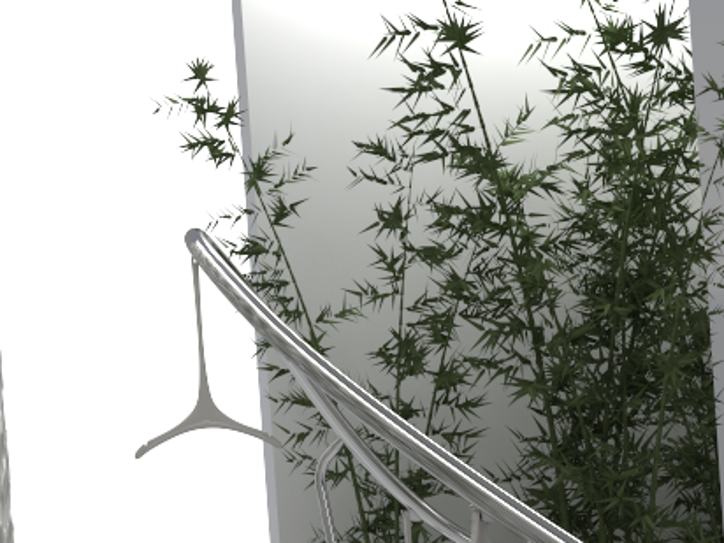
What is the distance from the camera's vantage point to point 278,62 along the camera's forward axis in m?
7.64

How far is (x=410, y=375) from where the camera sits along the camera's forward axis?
280 inches

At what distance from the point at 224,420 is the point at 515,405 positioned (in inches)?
142

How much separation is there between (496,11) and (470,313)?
1.51 m

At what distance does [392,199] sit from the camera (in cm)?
772

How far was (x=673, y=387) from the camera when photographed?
267 inches

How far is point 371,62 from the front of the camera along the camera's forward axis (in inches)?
304

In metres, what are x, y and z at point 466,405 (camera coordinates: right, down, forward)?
(0.47, 0.60, 7.01)

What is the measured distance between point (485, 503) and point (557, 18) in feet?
17.0

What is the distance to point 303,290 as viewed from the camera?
7619 mm

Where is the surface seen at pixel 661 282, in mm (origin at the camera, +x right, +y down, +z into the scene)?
(1441, 53, 7548)

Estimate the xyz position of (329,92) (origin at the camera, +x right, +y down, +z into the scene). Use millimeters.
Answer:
(-161, -877, 7678)

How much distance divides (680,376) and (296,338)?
160 inches

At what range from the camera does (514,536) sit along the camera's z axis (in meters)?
7.76

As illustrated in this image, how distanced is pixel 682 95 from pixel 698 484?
5.92 feet

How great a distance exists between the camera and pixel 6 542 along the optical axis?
5166 millimetres

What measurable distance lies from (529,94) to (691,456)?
2.00 metres

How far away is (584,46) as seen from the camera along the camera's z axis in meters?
7.28
